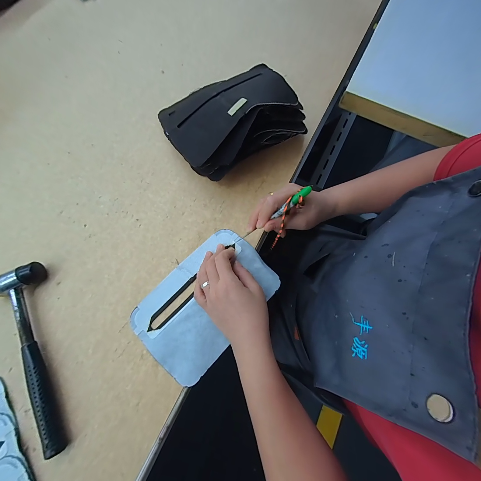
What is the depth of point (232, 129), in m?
0.276
